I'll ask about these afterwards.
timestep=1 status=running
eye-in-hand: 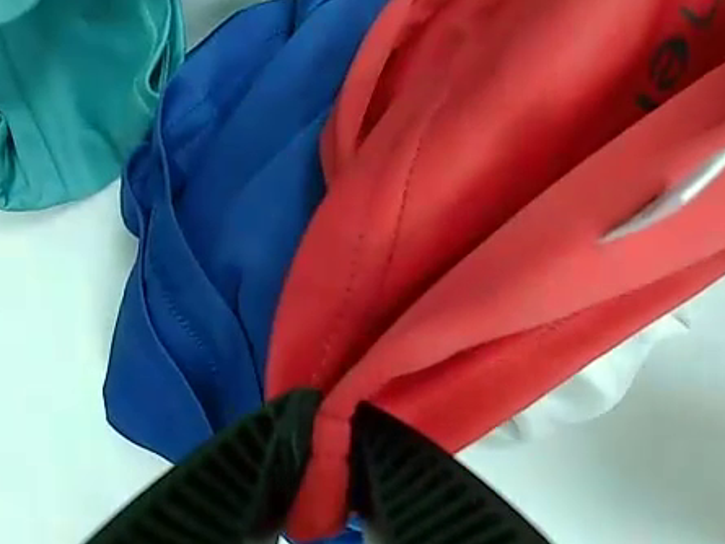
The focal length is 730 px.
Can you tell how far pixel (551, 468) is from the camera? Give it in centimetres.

27.4

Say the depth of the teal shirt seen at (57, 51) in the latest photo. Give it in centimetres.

27.9

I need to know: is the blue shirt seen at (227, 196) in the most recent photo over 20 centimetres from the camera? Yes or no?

yes

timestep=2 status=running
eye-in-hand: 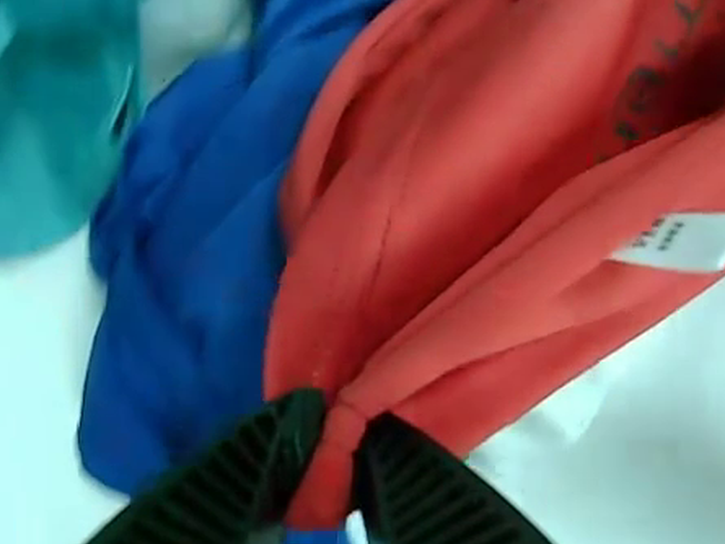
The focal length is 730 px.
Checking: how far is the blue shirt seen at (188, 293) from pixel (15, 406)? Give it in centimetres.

17.0

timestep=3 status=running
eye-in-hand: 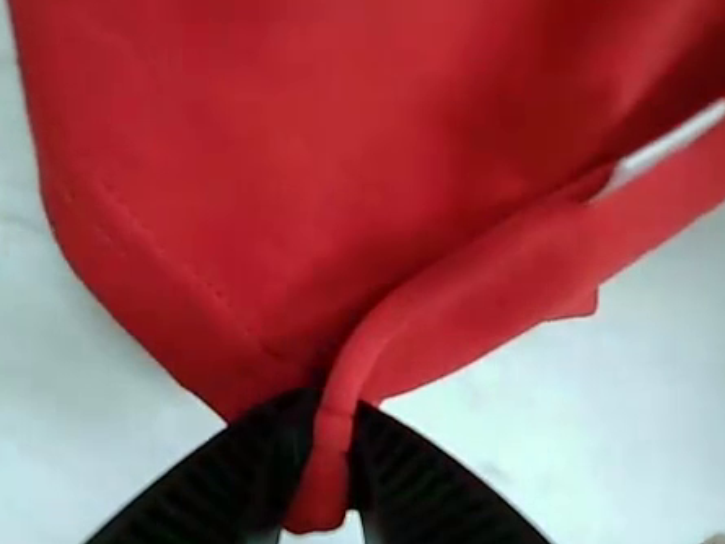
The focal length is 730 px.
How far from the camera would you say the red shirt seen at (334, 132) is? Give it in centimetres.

13.8

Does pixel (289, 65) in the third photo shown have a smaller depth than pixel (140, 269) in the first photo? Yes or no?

yes

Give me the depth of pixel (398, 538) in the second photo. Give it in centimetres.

9.5

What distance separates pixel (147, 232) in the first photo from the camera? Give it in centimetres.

25.4

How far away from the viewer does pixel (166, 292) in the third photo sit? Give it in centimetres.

14.6

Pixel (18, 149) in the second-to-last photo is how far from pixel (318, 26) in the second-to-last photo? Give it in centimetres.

12.8

